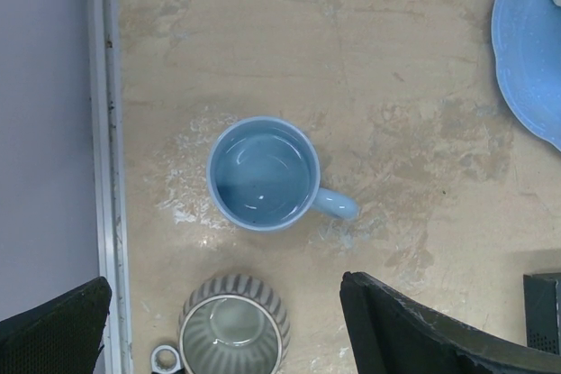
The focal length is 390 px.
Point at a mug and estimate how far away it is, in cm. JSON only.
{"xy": [233, 318], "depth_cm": 37.9}
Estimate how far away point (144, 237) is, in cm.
39.6
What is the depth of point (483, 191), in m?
0.383
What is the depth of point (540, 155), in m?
0.380
